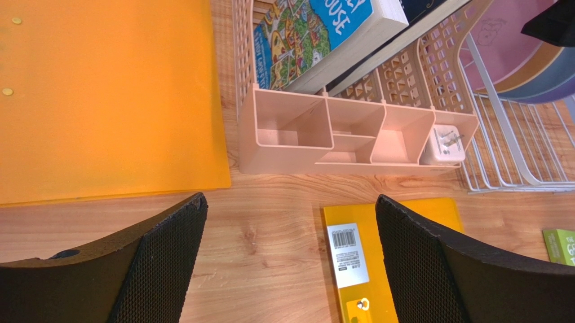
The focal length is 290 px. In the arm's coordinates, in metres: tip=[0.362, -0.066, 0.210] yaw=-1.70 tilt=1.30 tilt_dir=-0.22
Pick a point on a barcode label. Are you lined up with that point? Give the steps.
Barcode label: at (344, 238)
Where the gripper would land if it went straight down: (231, 248)
Error right in the picture ~ 0.132 m
Error up in the picture ~ 0.016 m
Picture right, in the arm's axes = (cos(yaw), sin(yaw)) = (cos(-1.70), sin(-1.70)) = (-0.129, -0.992)
Picture up, in the arm's axes = (-sin(yaw), cos(yaw)) = (0.992, -0.129)
Move = error right * picture right + error up * picture up = 0.132 * (-0.129, -0.992) + 0.016 * (0.992, -0.129) = (-0.001, -0.133) m
Goal = tip + move = (0.362, -0.066) + (-0.001, -0.133) = (0.361, -0.199) m
Distance to move = sqrt((-0.001)**2 + (-0.133)**2) = 0.133 m
Lined up (within 0.02 m)? 0.133 >= 0.02, so no
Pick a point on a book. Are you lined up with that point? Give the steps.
Book: at (316, 35)
Where the gripper would land if it went straight down: (231, 248)
Error right in the picture ~ 0.045 m
Error up in the picture ~ 0.189 m
Picture right, in the arm's axes = (cos(yaw), sin(yaw)) = (cos(-1.70), sin(-1.70)) = (-0.129, -0.992)
Picture up, in the arm's axes = (-sin(yaw), cos(yaw)) = (0.992, -0.129)
Move = error right * picture right + error up * picture up = 0.045 * (-0.129, -0.992) + 0.189 * (0.992, -0.129) = (0.182, -0.069) m
Goal = tip + move = (0.362, -0.066) + (0.182, -0.069) = (0.544, -0.135) m
Distance to move = sqrt(0.182**2 + (-0.069)**2) = 0.195 m
Lined up (within 0.02 m)? 0.195 >= 0.02, so no
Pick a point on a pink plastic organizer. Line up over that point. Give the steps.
Pink plastic organizer: at (352, 119)
Where the gripper would land if it went straight down: (231, 248)
Error right in the picture ~ 0.133 m
Error up in the picture ~ 0.163 m
Picture right, in the arm's axes = (cos(yaw), sin(yaw)) = (cos(-1.70), sin(-1.70)) = (-0.129, -0.992)
Picture up, in the arm's axes = (-sin(yaw), cos(yaw)) = (0.992, -0.129)
Move = error right * picture right + error up * picture up = 0.133 * (-0.129, -0.992) + 0.163 * (0.992, -0.129) = (0.145, -0.153) m
Goal = tip + move = (0.362, -0.066) + (0.145, -0.153) = (0.507, -0.219) m
Distance to move = sqrt(0.145**2 + (-0.153)**2) = 0.211 m
Lined up before the move (within 0.02 m)? 0.211 >= 0.02, so no
